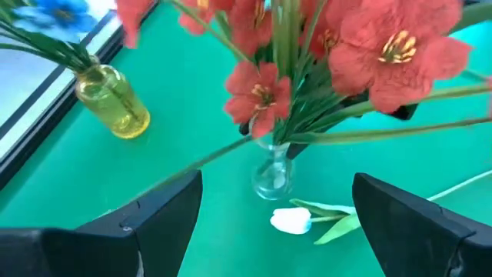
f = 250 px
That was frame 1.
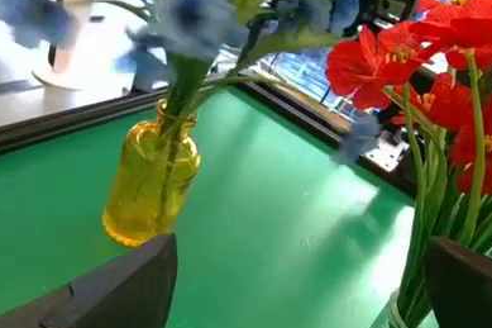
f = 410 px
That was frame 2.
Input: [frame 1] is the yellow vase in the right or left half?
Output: left
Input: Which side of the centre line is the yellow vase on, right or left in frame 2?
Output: left
